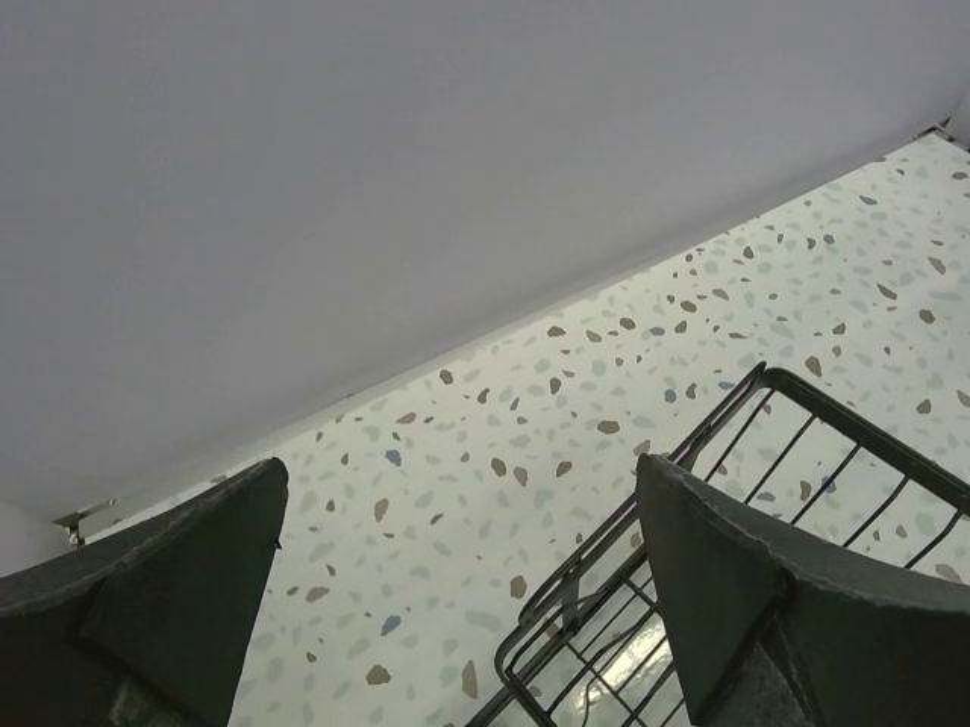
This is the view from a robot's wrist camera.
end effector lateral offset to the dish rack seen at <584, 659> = 77 mm to the right
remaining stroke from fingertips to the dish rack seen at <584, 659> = 53 mm
